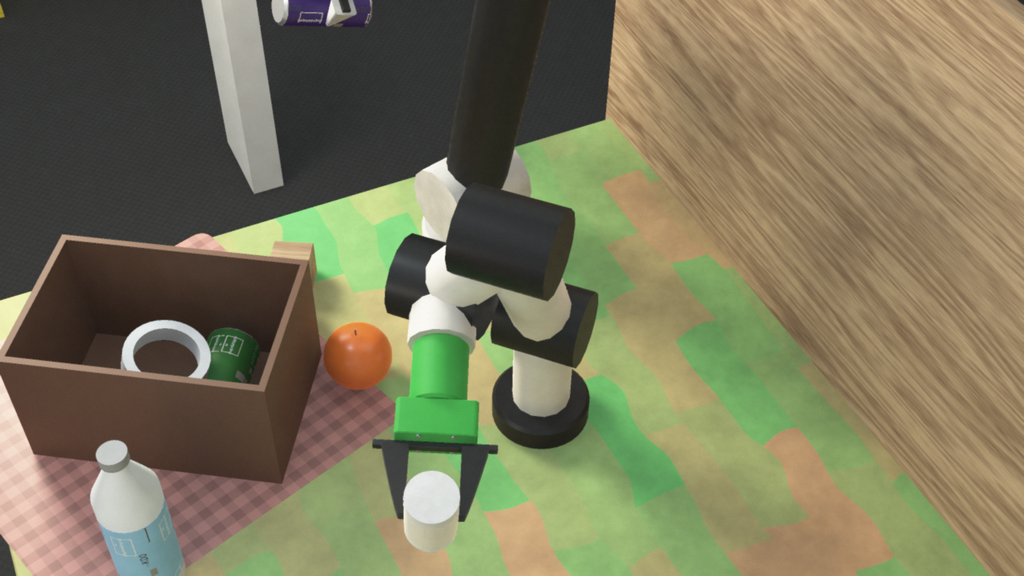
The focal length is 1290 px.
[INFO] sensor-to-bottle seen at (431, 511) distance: 116 centimeters.
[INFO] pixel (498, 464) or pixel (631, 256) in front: Pixel (498, 464).
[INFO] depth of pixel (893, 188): 138 centimeters.
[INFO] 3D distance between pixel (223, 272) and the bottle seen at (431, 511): 51 centimeters.
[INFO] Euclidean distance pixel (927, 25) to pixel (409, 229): 79 centimeters.
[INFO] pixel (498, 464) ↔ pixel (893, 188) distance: 55 centimeters.
